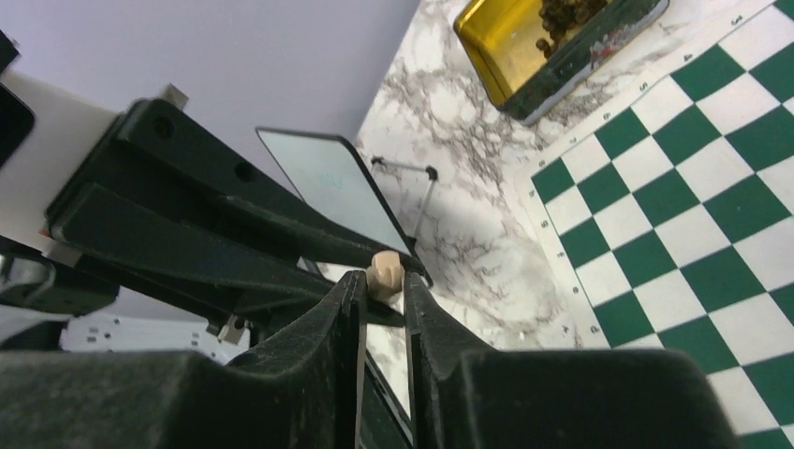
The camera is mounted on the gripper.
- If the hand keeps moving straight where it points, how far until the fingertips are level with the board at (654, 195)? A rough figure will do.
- The board at (654, 195): 15 cm.
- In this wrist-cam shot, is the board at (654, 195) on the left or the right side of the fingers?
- Should be right.
